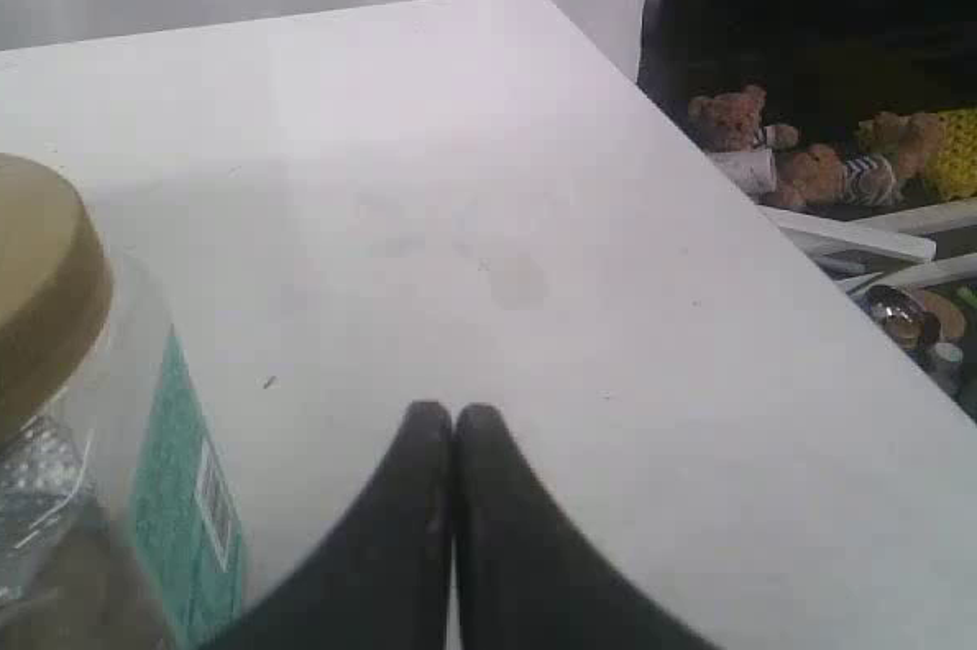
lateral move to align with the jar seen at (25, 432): left by 3 in
